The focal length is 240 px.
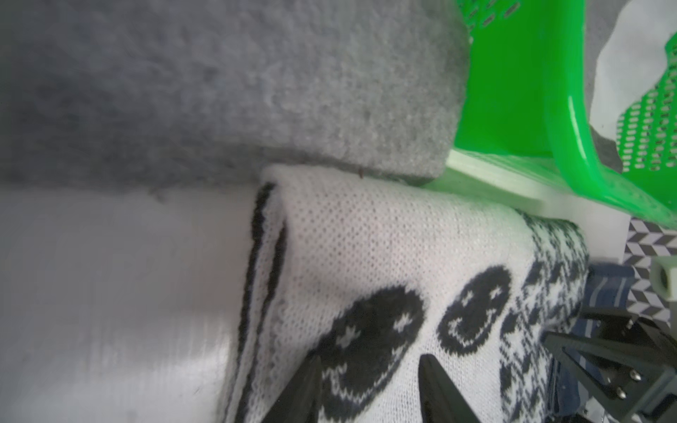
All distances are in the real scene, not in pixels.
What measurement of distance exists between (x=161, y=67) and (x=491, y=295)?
7.87 inches

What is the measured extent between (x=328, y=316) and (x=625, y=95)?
41.6 cm

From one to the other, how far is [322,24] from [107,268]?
4.80 inches

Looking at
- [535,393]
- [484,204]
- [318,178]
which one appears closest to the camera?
[318,178]

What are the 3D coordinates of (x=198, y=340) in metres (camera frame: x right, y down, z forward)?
(-0.071, 0.057, 0.114)

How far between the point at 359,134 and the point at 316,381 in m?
0.091

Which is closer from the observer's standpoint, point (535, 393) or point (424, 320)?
point (424, 320)

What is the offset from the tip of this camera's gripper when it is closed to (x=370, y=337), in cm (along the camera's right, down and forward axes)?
(1.1, -0.1, 0.8)

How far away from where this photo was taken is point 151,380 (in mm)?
107

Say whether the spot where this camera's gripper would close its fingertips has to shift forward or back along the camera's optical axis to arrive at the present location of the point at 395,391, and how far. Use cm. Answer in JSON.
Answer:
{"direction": "forward", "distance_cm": 2.5}

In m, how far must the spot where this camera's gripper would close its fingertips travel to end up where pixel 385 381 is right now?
0.035

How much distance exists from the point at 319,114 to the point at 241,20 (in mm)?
35

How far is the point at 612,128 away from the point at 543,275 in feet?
0.745

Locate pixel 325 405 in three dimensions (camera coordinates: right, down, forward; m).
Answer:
(-0.008, 0.072, 0.096)

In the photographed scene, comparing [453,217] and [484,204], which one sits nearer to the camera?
[453,217]

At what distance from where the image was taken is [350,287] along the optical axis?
9.2cm

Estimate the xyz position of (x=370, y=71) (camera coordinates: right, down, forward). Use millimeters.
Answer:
(10, -55, 97)

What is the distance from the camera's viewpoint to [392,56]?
0.331 feet

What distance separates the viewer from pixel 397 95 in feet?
0.349

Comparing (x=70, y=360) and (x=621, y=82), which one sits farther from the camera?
(x=621, y=82)

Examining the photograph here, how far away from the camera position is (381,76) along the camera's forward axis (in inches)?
3.94

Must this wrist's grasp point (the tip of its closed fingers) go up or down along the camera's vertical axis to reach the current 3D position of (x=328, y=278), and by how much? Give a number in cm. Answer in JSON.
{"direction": "up", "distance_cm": 2.9}

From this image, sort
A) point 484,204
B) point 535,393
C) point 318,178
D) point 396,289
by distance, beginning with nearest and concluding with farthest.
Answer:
point 318,178, point 396,289, point 484,204, point 535,393

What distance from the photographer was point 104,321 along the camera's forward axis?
9.7 cm

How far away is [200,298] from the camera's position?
0.114 meters

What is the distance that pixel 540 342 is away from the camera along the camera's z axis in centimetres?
23.5

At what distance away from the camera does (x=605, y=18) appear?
0.767 ft
